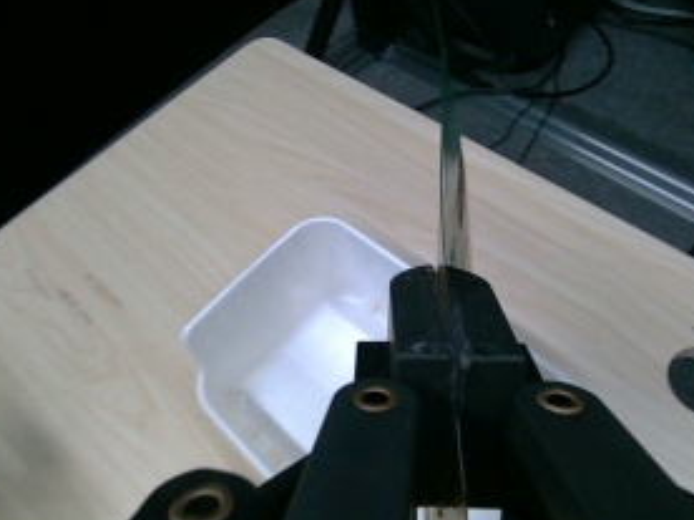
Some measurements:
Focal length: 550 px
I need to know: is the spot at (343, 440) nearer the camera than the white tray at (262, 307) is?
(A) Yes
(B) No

A

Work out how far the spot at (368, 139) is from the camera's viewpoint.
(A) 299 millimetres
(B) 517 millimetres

B

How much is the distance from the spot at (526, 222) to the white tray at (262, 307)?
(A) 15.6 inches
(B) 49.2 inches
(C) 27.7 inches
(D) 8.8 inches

D

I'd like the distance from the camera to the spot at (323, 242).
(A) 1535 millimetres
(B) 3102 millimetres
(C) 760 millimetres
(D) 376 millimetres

D

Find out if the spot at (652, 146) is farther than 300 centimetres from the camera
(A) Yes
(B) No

B

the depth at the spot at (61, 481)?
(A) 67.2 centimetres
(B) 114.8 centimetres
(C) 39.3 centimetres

C

